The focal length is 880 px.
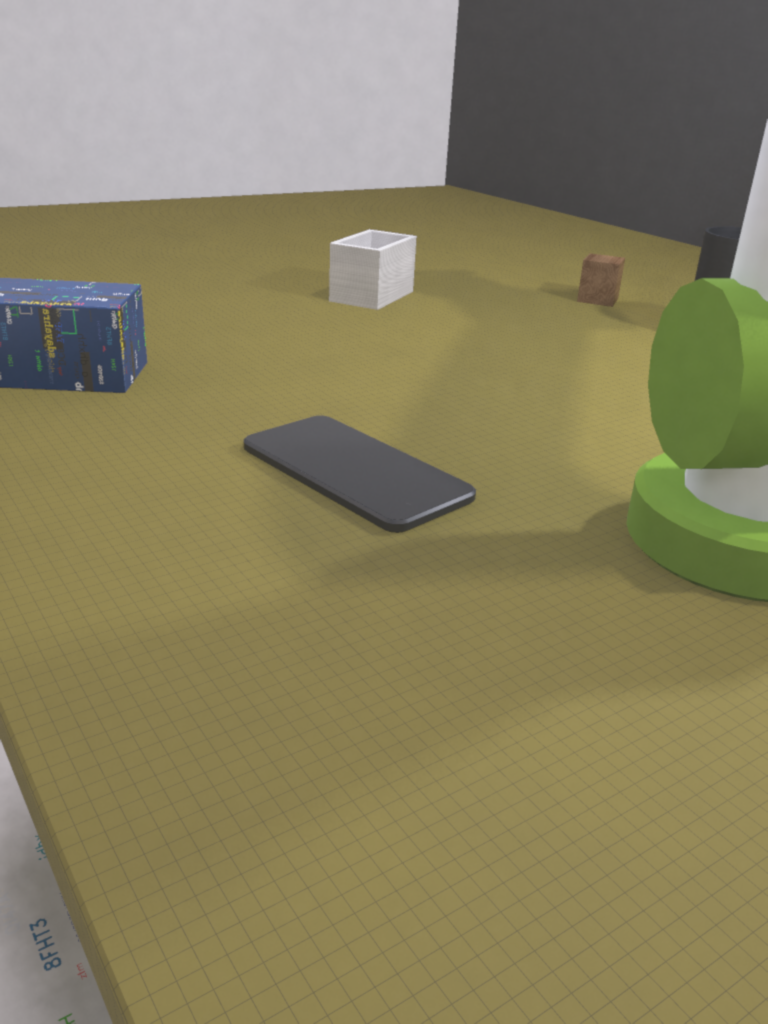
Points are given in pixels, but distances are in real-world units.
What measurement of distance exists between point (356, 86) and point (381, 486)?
131.76 inches

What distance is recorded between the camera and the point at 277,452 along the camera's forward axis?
0.571m

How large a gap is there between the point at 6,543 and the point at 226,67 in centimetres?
354.4

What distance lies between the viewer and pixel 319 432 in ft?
1.978

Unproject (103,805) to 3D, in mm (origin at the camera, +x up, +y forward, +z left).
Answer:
(-106, 316, 101)

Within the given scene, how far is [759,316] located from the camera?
0.411m

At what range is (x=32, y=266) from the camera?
1006mm

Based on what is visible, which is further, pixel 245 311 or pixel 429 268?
pixel 429 268

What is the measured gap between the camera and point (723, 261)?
2.686 feet

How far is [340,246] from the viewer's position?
0.902 meters

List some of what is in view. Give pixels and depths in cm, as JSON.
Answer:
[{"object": "block", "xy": [600, 279], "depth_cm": 96.2}, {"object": "phone", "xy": [361, 472], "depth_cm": 55.0}]

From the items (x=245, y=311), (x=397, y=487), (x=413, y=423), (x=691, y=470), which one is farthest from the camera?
(x=245, y=311)

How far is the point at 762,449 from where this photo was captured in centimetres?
42.8

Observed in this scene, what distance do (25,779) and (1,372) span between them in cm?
42.1

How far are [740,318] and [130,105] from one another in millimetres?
3801

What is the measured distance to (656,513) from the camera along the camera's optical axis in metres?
0.473

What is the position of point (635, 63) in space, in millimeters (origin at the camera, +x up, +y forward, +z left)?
(673, 1320, -377)

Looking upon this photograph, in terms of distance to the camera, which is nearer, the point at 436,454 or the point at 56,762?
the point at 56,762
